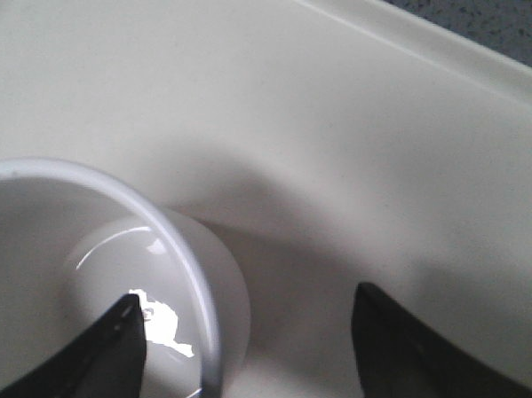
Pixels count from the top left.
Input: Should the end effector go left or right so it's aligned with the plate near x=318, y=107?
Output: Right
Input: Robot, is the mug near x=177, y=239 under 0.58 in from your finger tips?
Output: No
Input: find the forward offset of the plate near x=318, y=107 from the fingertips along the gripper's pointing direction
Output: 3.4 in
